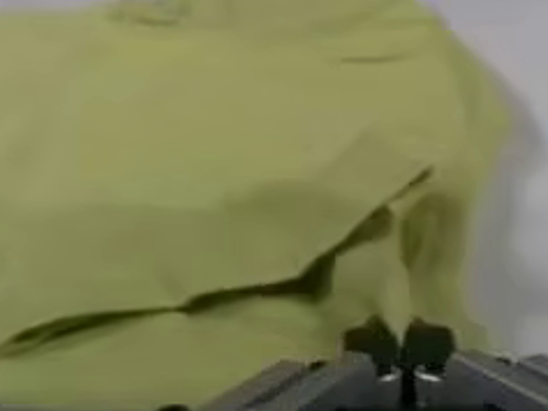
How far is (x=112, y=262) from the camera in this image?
295 mm

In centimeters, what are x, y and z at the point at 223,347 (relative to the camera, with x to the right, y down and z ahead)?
(-1.7, 4.9, 27.3)

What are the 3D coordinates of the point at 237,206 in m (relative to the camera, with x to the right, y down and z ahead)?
(-0.014, 0.000, 0.310)

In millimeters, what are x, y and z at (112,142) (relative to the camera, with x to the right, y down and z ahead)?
(-75, -30, 371)

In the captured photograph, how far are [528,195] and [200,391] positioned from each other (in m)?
0.154

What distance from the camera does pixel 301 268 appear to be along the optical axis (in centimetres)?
27.8

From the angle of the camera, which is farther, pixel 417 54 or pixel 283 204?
pixel 417 54

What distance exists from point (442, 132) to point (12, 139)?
0.675 feet

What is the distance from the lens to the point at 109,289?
0.927 ft

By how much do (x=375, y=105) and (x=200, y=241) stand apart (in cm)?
12.4

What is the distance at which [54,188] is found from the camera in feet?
1.128

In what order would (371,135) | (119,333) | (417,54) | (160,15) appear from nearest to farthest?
1. (119,333)
2. (371,135)
3. (417,54)
4. (160,15)

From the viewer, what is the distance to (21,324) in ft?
0.896

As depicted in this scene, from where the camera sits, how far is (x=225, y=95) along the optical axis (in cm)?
39.4

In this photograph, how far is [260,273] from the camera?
281mm

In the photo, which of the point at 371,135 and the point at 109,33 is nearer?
the point at 371,135

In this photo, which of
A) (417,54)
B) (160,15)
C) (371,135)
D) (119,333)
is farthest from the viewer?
(160,15)

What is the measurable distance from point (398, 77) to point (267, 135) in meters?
0.082

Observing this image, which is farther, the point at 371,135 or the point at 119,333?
the point at 371,135

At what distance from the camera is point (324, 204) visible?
30.0 cm

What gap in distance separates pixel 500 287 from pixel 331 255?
0.063 meters

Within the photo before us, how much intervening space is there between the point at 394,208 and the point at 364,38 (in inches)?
6.78

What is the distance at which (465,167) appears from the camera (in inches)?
12.57
